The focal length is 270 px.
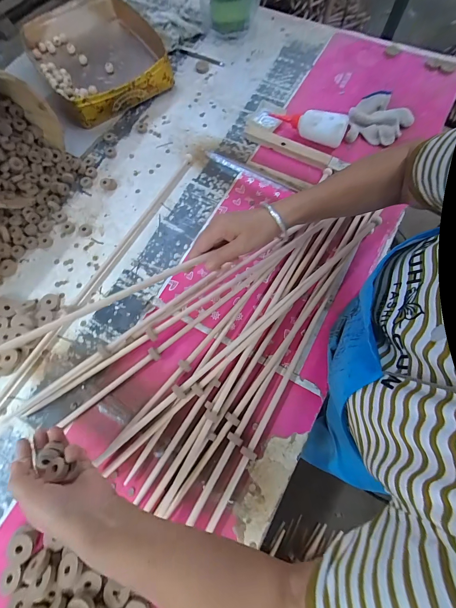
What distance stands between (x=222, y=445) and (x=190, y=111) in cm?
75.2

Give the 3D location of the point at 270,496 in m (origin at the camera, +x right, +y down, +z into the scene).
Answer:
(0.064, 0.293, 0.415)

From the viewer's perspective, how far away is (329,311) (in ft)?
1.662

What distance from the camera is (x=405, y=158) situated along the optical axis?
0.371 meters

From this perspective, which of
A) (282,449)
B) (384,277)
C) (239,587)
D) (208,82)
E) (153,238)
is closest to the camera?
(239,587)

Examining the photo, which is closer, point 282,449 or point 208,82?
point 282,449

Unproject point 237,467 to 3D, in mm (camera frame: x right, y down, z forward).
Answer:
(15, 252, 420)

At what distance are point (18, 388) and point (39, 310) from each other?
0.465 ft

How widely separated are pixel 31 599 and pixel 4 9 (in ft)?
8.951

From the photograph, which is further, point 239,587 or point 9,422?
point 9,422

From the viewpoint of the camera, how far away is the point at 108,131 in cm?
66.4

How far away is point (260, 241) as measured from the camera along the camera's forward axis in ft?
1.225

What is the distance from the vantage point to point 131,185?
61.5cm

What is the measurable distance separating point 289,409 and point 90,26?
112.3 cm

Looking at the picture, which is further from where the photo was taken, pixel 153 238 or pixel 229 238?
pixel 153 238

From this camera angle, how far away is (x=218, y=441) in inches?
17.09

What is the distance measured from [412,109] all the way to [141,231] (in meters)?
0.666

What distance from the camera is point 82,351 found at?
0.502 meters

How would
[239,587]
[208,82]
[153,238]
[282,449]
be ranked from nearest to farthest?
[239,587] → [282,449] → [153,238] → [208,82]

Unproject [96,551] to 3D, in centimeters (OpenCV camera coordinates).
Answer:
(-12.9, 24.1, 26.6)

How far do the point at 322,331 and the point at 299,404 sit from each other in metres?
0.134

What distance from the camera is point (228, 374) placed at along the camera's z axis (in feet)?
1.530

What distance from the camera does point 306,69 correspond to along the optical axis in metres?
0.702
